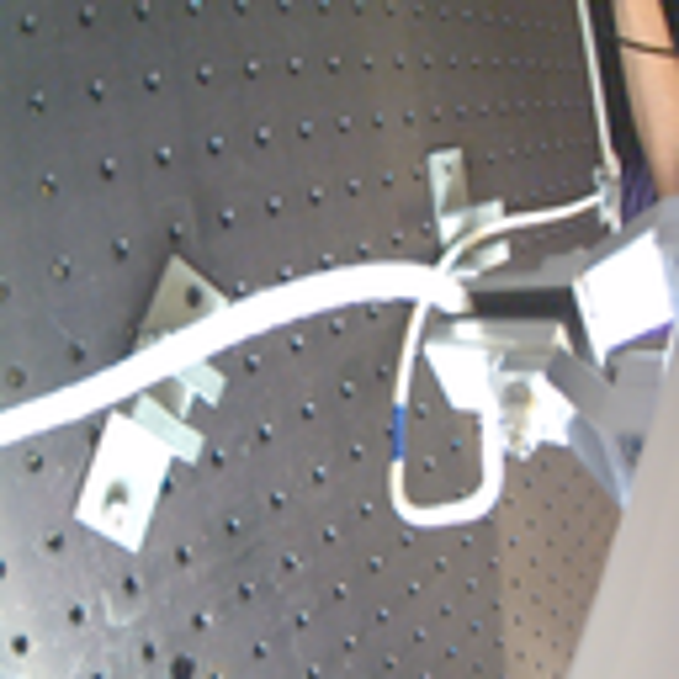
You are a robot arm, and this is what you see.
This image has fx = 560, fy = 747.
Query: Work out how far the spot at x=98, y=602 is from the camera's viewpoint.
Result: About 20.8cm
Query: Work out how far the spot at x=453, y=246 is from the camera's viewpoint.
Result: About 33.2cm
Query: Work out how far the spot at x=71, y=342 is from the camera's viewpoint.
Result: About 20.5cm
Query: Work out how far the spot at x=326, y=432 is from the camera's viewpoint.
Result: About 28.0cm
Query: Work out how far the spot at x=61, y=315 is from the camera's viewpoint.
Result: About 20.2cm
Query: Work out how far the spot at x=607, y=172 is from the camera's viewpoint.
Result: About 46.5cm
